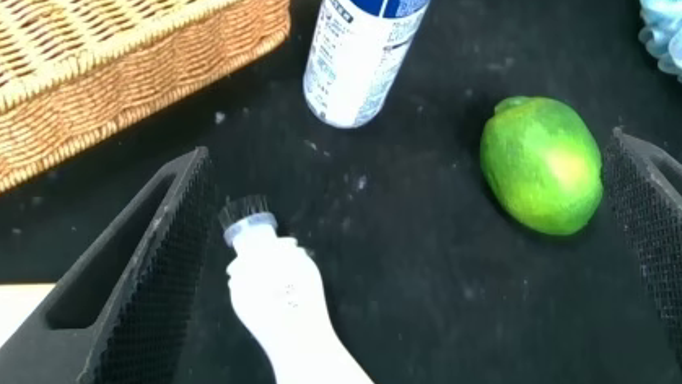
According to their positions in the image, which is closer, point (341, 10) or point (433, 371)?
point (341, 10)

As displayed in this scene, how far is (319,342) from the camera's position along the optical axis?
0.237 m

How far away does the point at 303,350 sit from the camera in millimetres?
234

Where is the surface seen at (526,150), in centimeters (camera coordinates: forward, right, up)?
(27.6, 10.0, 2.2)

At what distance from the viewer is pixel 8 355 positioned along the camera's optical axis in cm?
7.3

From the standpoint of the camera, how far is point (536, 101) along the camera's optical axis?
11.48 inches

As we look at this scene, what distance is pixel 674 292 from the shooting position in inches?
3.66

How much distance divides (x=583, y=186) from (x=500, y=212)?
55 millimetres

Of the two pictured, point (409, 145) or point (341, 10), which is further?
point (409, 145)

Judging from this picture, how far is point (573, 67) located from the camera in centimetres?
37.7

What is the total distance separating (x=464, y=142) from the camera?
33.3 cm

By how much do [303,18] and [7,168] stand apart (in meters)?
0.192

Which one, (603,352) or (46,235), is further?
(603,352)

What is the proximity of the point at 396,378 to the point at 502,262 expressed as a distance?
0.093 meters

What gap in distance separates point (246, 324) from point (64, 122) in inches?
5.19

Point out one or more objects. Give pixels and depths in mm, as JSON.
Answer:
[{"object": "bottle", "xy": [295, 340], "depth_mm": 235}]

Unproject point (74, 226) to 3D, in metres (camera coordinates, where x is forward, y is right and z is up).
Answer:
(0.269, -0.133, -0.017)

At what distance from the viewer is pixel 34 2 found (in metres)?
0.305
